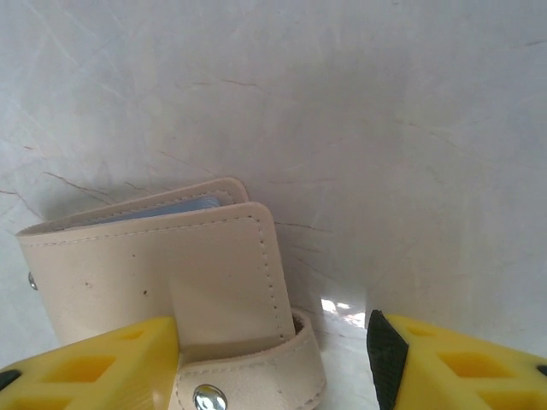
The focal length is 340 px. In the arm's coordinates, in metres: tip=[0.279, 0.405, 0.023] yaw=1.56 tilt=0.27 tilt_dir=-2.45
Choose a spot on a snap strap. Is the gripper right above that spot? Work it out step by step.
Snap strap: at (248, 384)
Where the gripper would land: (274, 332)
Error right in the picture ≈ -0.006 m
Error up in the picture ≈ -0.008 m
Picture right, in the arm's axes = (cos(yaw), sin(yaw)) = (cos(1.56), sin(1.56)) = (0.011, 1.000)
Picture up, in the arm's axes = (-sin(yaw), cos(yaw)) = (-1.000, 0.011)
Move = error right · picture right + error up · picture up = -0.006 · (0.011, 1.000) + (-0.008) · (-1.000, 0.011) = (0.008, -0.006) m
Target = tip + move = (0.279, 0.405) + (0.008, -0.006) = (0.287, 0.399) m
Distance to move = √(0.008² + (-0.006)²) = 0.010 m
Lined up (within 0.02 m)? 0.010 < 0.02, so yes
